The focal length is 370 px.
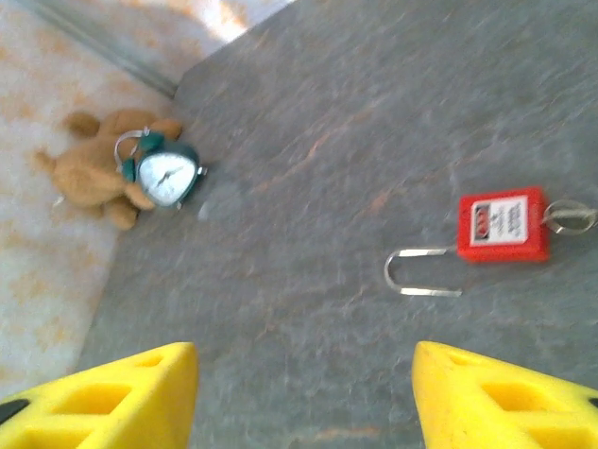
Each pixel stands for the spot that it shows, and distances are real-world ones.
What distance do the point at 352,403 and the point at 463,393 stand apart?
213 mm

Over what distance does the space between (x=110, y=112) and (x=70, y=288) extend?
0.352 m

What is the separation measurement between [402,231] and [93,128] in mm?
642

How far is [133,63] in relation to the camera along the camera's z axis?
2.484 ft

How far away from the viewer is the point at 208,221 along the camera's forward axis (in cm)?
48.1

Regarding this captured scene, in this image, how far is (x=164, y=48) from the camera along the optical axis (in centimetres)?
71.7

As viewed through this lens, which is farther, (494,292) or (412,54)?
(412,54)

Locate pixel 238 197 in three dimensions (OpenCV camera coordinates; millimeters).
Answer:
(-74, -34, 453)

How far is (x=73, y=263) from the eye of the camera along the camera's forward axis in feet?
2.250

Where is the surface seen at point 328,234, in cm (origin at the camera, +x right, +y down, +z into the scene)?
(2.6, 0.9, 32.9)

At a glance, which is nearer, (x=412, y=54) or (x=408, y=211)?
(x=408, y=211)

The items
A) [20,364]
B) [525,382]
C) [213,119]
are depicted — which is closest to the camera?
[525,382]

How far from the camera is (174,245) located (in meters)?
0.525

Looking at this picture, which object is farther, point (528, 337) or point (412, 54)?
point (412, 54)

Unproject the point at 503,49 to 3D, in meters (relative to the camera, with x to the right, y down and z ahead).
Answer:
(0.154, -0.132, 0.272)

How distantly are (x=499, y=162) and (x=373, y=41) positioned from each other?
20.9 cm

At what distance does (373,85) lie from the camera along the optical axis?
35.6 cm

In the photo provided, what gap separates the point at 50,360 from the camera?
2.149 ft

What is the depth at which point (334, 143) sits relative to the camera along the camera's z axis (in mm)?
366

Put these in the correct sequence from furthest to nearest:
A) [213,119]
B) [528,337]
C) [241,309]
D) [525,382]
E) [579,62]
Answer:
[213,119]
[241,309]
[579,62]
[528,337]
[525,382]

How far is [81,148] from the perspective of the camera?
57.2cm

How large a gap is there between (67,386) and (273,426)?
0.864ft

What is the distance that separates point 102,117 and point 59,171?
21.1 cm
